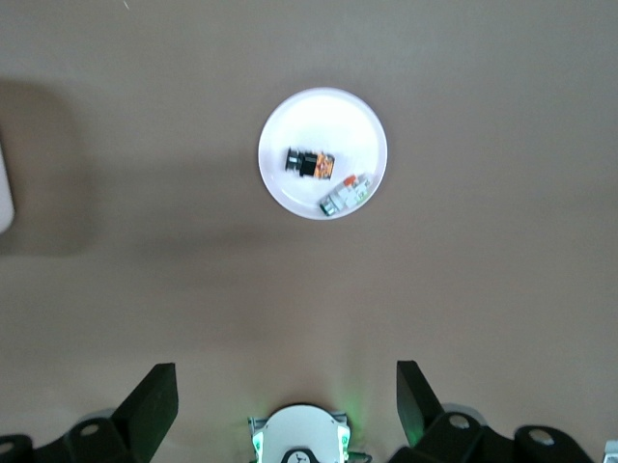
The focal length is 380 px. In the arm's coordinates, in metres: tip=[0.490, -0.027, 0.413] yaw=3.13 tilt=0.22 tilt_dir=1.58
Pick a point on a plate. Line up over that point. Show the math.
Plate: pixel (324, 120)
Spot straight below the gripper: (299, 181)
Gap right in the image ≈ 0.038 m
Gap up in the image ≈ 0.088 m
Image right, in the arm's axes = (cos(yaw), sin(yaw)) = (cos(3.13), sin(3.13)) = (-1.000, 0.012)
Image up, in the arm's axes = (-sin(yaw), cos(yaw)) = (-0.012, -1.000)
Move = gap right * image right + gap up * image up = 0.038 * (-1.000, 0.012) + 0.088 * (-0.012, -1.000) = (-0.039, -0.088) m
Goal = tip + move = (0.490, -0.027) + (-0.039, -0.088) = (0.451, -0.115) m
Distance to move = sqrt((-0.039)^2 + (-0.088)^2) = 0.096 m
Lined up to begin with (within 0.02 m)? 0.096 >= 0.02, so no
